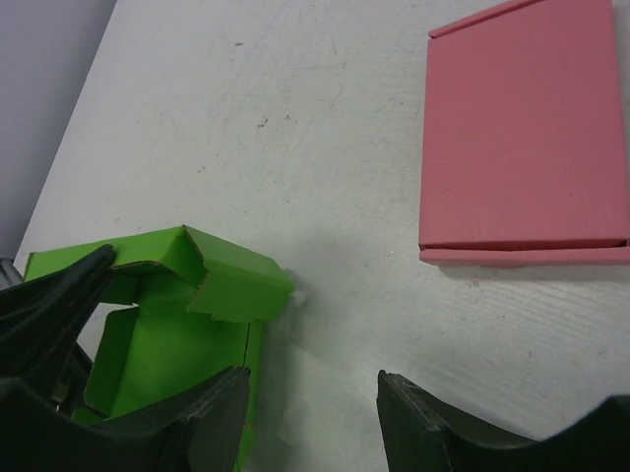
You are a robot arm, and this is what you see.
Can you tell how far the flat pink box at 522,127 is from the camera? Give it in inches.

6.6 in

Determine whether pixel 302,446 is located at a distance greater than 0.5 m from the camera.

No

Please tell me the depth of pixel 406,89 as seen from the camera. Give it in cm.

24.1 cm

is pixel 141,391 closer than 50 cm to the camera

Yes

